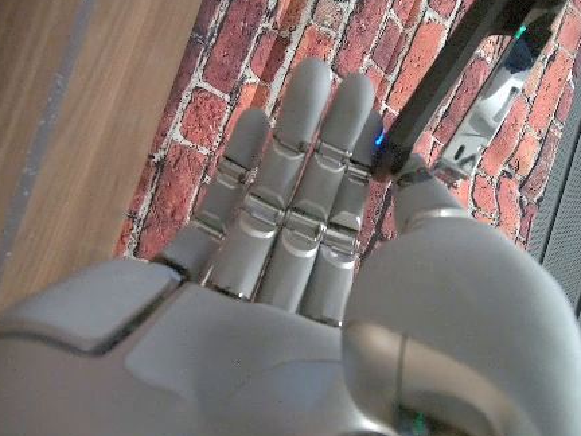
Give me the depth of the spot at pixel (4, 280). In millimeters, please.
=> 248 mm.
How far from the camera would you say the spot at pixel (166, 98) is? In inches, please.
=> Approximately 19.3 in.
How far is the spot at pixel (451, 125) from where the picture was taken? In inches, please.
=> The camera is 25.2 in from the spot at pixel (451, 125).
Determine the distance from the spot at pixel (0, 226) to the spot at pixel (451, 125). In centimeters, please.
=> Roughly 72.0 cm in a straight line.
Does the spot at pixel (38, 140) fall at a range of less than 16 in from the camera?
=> Yes.
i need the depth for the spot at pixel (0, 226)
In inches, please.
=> Approximately 8.9 in.
